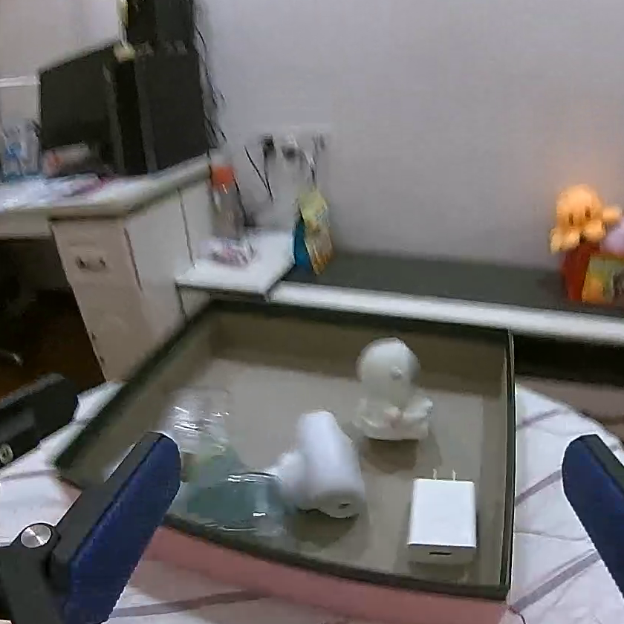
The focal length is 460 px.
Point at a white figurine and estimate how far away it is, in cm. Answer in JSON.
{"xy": [391, 411], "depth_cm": 30.7}
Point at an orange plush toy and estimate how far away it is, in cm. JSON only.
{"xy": [582, 217], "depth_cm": 107.2}
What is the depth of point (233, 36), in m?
1.218
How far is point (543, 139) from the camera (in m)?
1.156
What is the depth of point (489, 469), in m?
0.289
